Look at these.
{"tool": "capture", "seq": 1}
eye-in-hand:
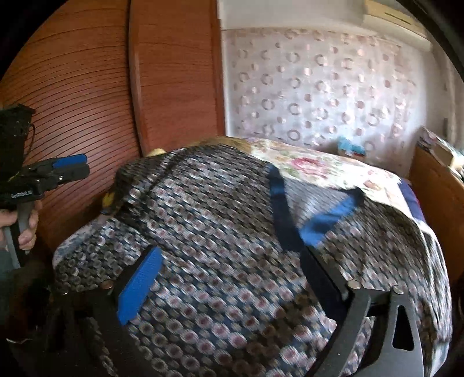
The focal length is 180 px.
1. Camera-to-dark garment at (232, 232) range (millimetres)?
Looks like 258 mm.
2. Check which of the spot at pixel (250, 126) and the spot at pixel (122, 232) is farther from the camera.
My answer is the spot at pixel (250, 126).
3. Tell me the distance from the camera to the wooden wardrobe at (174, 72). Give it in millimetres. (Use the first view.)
Somewhere near 811 mm.
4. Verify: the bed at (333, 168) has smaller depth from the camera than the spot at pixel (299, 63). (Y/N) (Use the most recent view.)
Y
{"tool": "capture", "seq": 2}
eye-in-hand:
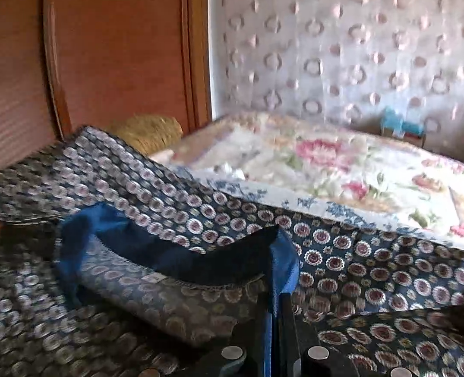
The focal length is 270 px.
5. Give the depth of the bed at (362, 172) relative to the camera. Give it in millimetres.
It's roughly 879 mm from the lens.
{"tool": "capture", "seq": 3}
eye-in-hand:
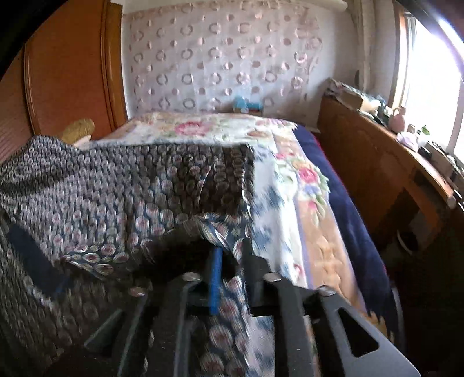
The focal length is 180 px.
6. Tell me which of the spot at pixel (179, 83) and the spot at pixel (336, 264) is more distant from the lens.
The spot at pixel (179, 83) is further.
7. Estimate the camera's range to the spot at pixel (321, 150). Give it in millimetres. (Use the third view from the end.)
Around 1757 mm.
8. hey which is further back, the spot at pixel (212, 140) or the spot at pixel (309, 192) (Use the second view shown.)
The spot at pixel (212, 140) is further away.
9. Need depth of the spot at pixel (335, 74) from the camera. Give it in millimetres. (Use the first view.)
Roughly 1259 mm from the viewpoint.
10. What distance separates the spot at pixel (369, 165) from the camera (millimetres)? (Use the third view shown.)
That's 970 mm.
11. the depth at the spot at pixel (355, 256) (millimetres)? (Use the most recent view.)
About 444 mm from the camera.
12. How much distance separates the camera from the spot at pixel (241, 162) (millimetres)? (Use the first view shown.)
About 422 mm.
